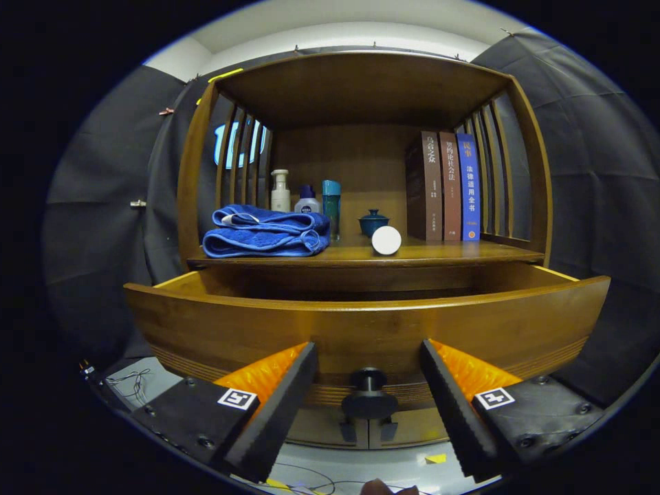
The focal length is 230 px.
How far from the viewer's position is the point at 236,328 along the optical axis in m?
0.149

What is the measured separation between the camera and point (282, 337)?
14.3 centimetres

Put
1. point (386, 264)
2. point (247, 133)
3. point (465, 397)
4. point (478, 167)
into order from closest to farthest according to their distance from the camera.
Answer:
point (465, 397)
point (386, 264)
point (478, 167)
point (247, 133)

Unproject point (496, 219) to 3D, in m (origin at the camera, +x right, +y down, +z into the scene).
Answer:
(0.324, -0.069, 0.354)

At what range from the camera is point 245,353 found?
0.492 feet

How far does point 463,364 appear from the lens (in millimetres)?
89

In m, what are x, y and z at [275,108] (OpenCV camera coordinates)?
(-0.152, -0.383, 0.437)

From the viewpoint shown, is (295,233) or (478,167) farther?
(478,167)

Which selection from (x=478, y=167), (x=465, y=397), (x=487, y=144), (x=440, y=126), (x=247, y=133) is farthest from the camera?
(x=440, y=126)

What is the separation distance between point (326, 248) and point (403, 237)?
221 mm

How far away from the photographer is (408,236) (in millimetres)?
511

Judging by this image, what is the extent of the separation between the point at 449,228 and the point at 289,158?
481 millimetres

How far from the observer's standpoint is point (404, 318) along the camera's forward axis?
0.423ft

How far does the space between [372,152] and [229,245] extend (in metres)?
0.472

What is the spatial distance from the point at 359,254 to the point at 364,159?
403 millimetres

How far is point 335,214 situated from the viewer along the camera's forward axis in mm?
470

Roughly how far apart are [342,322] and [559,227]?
3.010 feet

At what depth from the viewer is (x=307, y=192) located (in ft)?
1.637

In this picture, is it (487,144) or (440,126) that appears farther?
(440,126)

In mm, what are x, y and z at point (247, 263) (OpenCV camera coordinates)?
(-108, 23, 280)

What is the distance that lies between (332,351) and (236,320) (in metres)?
0.073

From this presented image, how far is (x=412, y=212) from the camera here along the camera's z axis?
52.5 cm

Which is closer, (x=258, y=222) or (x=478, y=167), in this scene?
(x=258, y=222)
